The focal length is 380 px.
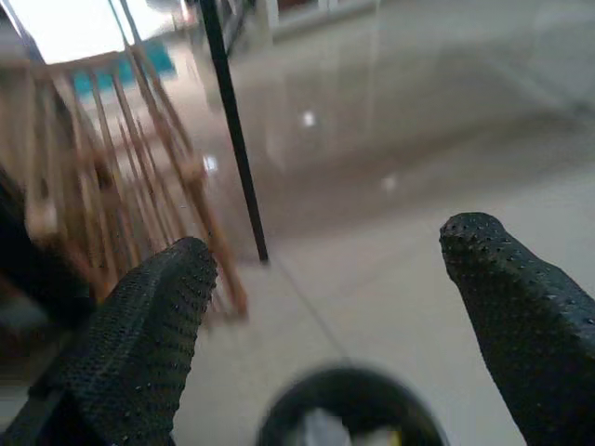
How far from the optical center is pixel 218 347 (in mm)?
790

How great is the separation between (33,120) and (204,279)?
2.241 feet

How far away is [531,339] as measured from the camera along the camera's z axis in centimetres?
6.6

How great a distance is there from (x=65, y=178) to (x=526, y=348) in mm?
591

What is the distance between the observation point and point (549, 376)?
2.46 inches

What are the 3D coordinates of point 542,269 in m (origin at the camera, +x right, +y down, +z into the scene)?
(0.044, 0.008, 0.067)

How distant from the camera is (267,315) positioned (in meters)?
0.826

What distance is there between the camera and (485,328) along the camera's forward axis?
75mm

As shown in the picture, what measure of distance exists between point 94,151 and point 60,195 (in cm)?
7.5

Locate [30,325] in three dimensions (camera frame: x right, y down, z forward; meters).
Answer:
(-0.561, 0.207, 0.777)

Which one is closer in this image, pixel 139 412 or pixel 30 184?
pixel 139 412

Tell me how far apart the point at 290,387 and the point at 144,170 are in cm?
36.1

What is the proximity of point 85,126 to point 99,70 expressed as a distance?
0.698 feet

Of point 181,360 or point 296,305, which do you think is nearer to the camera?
point 181,360

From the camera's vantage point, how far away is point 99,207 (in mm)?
490

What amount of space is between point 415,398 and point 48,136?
0.661m

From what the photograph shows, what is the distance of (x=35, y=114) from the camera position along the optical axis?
2.034 ft

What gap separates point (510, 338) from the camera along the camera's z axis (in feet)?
0.226

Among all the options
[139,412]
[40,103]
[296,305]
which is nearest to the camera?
[139,412]

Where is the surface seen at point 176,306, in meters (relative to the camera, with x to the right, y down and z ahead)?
(-0.024, 0.016, 0.073)

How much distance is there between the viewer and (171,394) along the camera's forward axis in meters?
0.071

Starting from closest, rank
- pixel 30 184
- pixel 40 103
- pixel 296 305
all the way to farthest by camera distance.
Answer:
pixel 30 184 → pixel 40 103 → pixel 296 305
